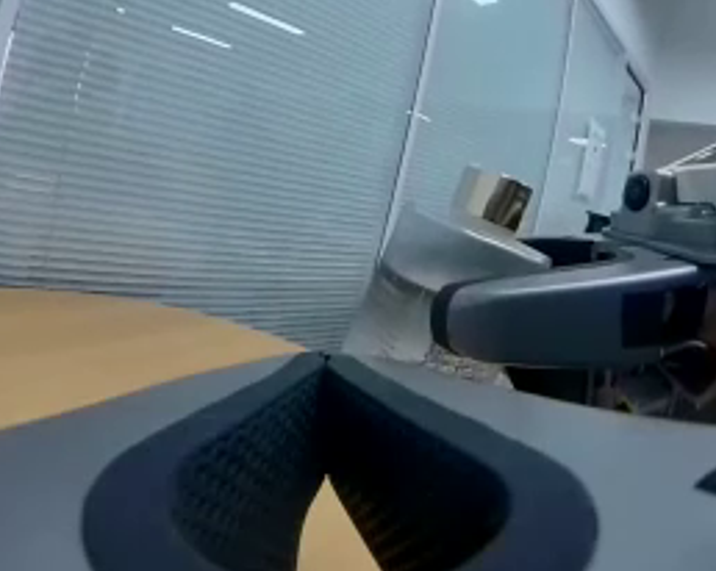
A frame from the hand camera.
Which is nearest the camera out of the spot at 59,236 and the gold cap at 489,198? the gold cap at 489,198
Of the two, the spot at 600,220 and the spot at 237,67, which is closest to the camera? the spot at 237,67
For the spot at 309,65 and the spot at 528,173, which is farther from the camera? the spot at 528,173
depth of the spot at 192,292 around 96.2cm
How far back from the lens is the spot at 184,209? around 86.8cm
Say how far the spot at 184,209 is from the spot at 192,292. around 20.5cm
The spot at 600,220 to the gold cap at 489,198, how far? around 224.6cm
